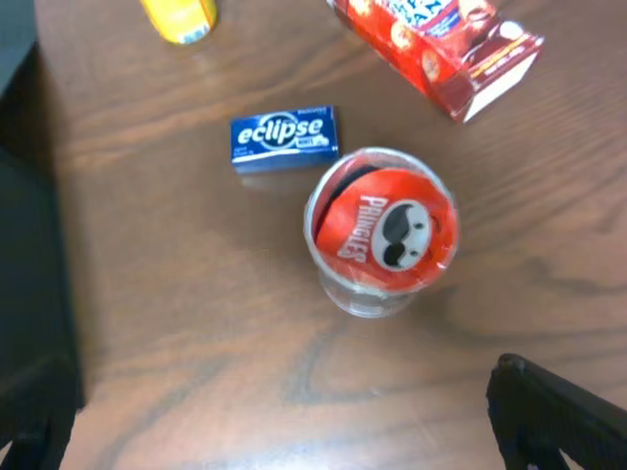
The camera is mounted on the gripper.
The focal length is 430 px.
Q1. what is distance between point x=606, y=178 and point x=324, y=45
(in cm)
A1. Estimated: 22.7 centimeters.

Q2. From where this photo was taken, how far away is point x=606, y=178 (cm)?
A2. Approximately 29.7 centimeters.

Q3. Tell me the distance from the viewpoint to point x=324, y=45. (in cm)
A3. Roughly 34.9 centimeters.

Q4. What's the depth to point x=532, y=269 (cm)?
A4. About 28.4 centimeters from the camera.

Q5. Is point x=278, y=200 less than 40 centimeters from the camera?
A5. yes

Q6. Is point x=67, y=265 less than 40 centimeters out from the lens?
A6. yes

